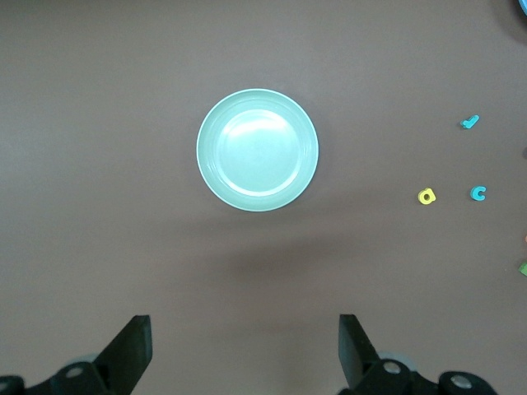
<question>gripper pushed 180 millimeters where it points... still short of the plate @ x=257, y=147? (Y/N)</question>
<answer>Y</answer>
